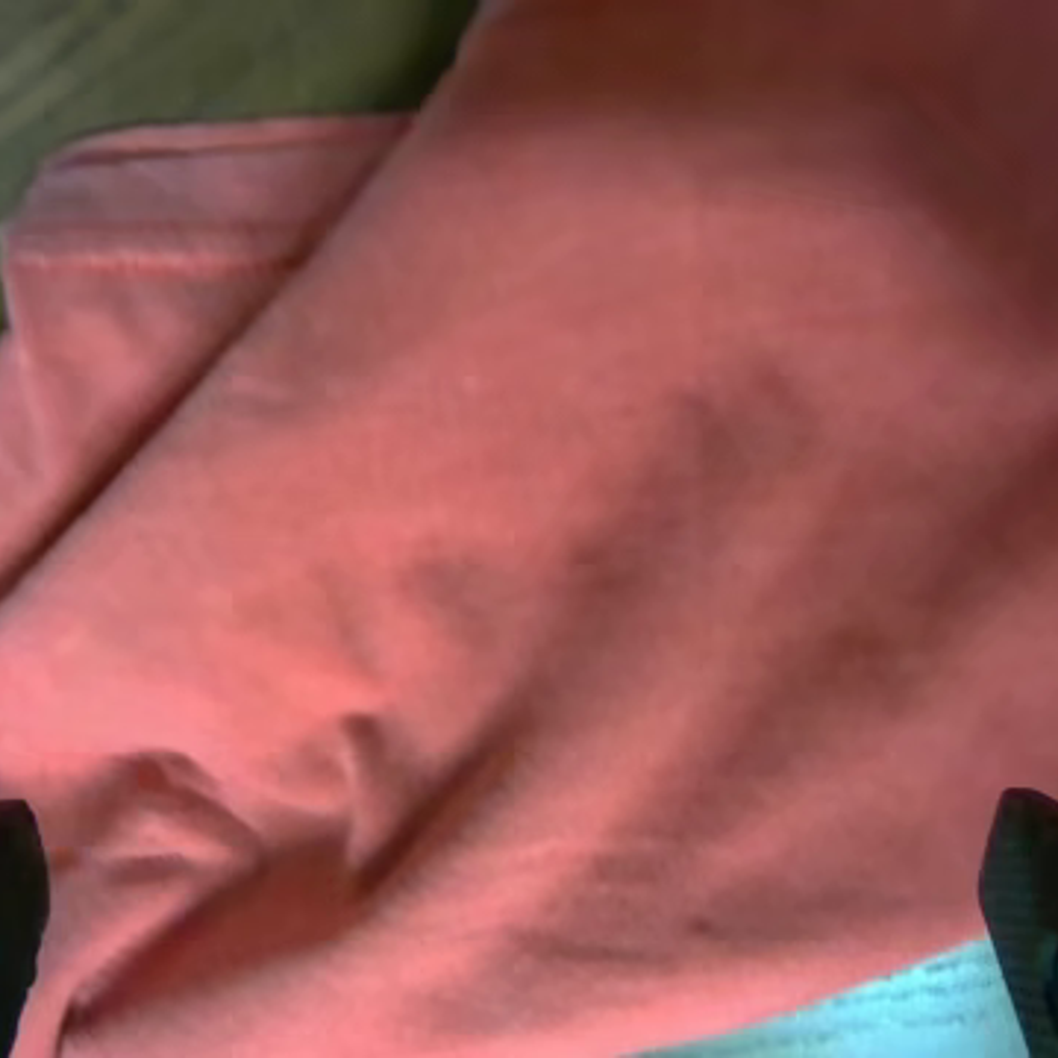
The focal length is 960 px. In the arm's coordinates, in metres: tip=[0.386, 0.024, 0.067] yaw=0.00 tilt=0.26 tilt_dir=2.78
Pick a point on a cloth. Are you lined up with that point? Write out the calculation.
Cloth: at (692, 501)
Where the gripper would land: (609, 602)
Offset right in the image ≈ 0.011 m
Offset up in the image ≈ 0.016 m
Image right, in the arm's axes = (cos(yaw), sin(yaw)) = (cos(0.00), sin(0.00)) = (1.000, 0.000)
Image up, in the arm's axes = (-sin(yaw), cos(yaw)) = (0.000, 1.000)
Move = offset right × image right + offset up × image up = 0.011 × (1.000, 0.000) + 0.016 × (0.000, 1.000) = (0.011, 0.016) m
Target = tip + move = (0.386, 0.024) + (0.011, 0.016) = (0.397, 0.040) m
Distance to move = √(0.011² + 0.016²) = 0.019 m
Lined up (within 0.02 m)? 0.019 < 0.02, so yes
